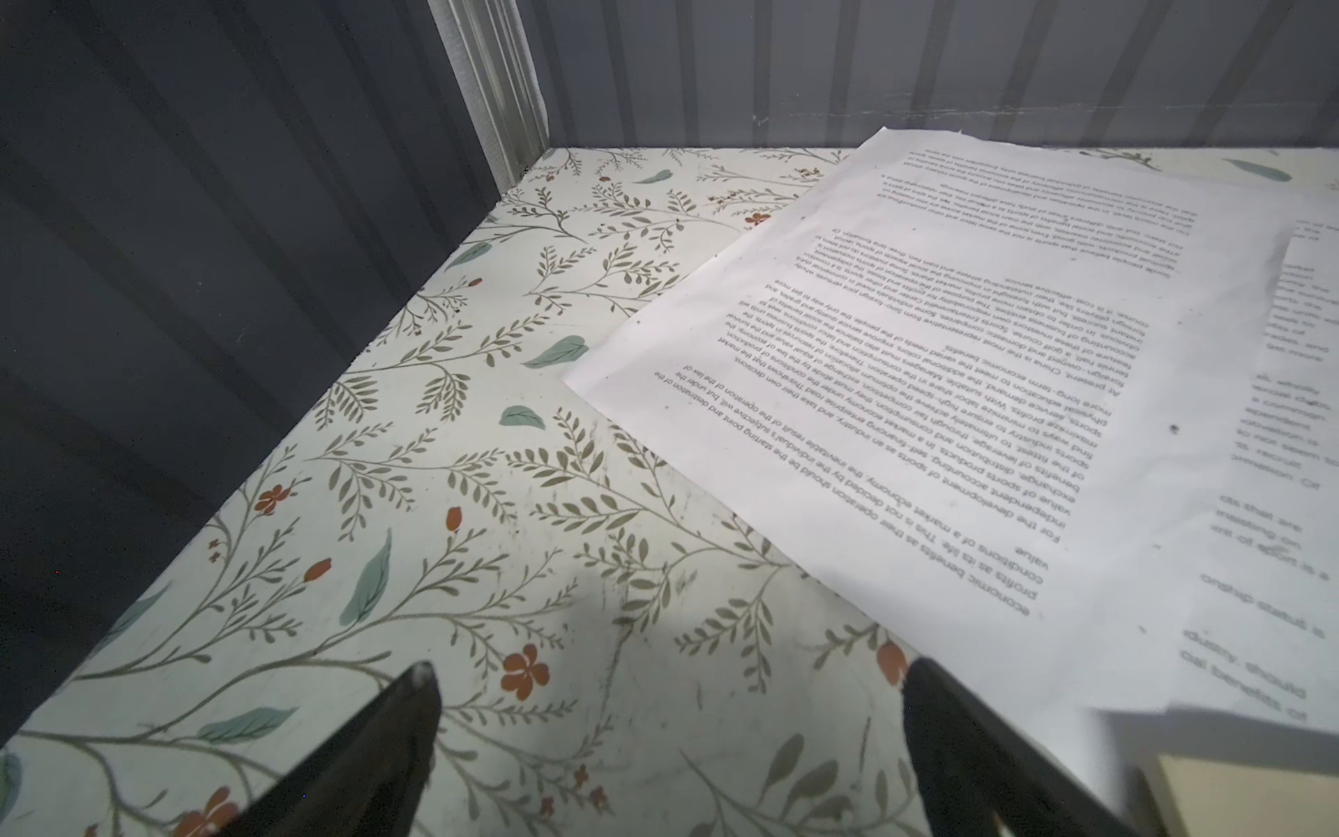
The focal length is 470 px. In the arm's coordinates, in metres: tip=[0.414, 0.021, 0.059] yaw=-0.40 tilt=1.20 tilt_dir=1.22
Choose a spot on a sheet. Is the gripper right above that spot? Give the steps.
Sheet: at (946, 376)
Going straight down, the gripper lands at: (686, 738)
Offset right in the image ≈ 0.111 m
Offset up in the image ≈ 0.114 m
Image right, in the arm's axes = (cos(yaw), sin(yaw)) = (cos(-0.40), sin(-0.40)) = (0.921, -0.389)
Image up, in the arm's axes = (-sin(yaw), cos(yaw)) = (0.389, 0.921)
Move = offset right * image right + offset up * image up = 0.111 * (0.921, -0.389) + 0.114 * (0.389, 0.921) = (0.147, 0.062) m
Target = tip + move = (0.414, 0.021) + (0.147, 0.062) = (0.561, 0.083) m
Length of the move = sqrt(0.147^2 + 0.062^2) = 0.160 m
Lined up (within 0.02 m)? 0.160 >= 0.02, so no
